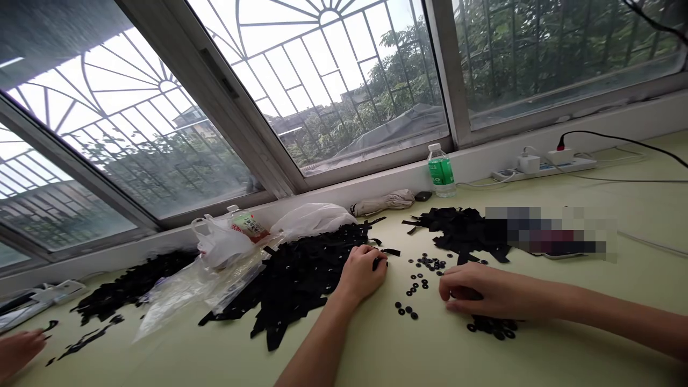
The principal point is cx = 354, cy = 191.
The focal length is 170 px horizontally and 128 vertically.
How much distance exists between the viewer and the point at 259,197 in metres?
0.79

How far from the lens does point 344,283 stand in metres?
0.29

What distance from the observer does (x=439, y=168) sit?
0.52 m

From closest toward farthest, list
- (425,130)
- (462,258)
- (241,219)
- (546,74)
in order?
(462,258)
(241,219)
(425,130)
(546,74)

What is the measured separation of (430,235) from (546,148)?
0.51 metres

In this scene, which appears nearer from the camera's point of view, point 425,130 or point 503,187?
point 503,187

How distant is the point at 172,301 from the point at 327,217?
1.608ft

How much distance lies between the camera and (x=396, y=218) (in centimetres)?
54.1

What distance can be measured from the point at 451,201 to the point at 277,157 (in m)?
0.67

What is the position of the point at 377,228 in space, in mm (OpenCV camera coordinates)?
(70, 148, 518)

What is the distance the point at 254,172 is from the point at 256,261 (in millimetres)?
435

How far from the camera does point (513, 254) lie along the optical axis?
0.30 metres

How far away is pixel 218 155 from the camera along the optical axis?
7126mm

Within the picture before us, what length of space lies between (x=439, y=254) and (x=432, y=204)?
24.6cm

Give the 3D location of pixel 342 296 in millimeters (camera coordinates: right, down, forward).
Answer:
(-17, 219, 271)

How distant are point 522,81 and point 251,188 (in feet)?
5.82

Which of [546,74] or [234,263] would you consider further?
[546,74]

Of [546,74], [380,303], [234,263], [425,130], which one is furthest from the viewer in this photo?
[546,74]

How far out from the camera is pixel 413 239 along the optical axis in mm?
423

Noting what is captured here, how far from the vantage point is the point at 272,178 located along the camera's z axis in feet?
2.27

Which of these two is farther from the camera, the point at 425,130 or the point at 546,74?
the point at 546,74

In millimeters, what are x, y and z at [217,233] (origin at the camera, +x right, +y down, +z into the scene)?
(-418, 172, 528)

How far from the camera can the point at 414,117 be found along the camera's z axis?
78.9 centimetres
